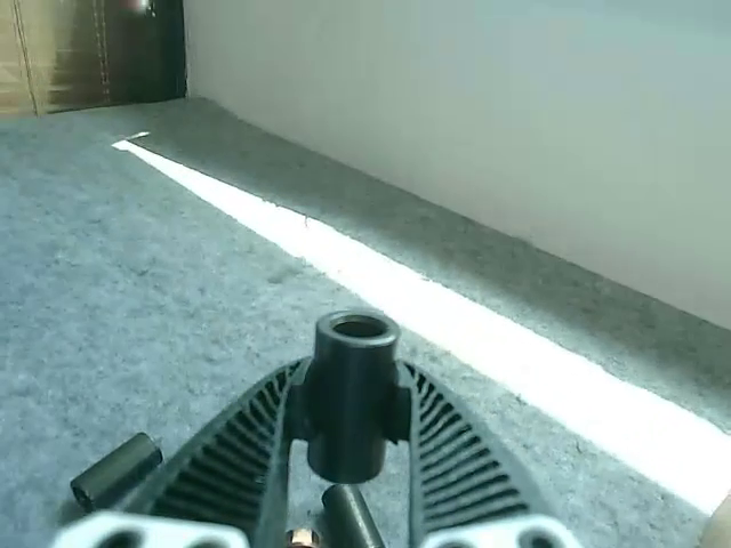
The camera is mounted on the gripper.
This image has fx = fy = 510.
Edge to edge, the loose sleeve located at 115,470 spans 0.02m.
